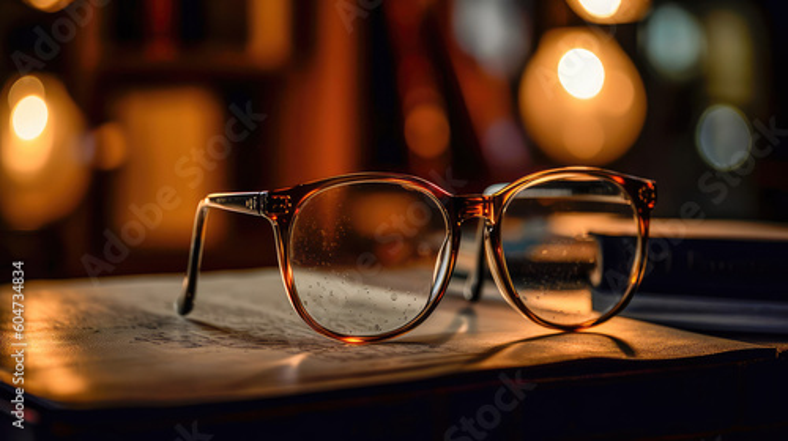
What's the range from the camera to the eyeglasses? Around 45.5 centimeters.
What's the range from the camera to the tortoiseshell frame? Around 41.8 centimeters.
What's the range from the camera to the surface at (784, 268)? Around 41.9 centimeters.
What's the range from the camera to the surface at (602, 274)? Around 43.8 centimeters.
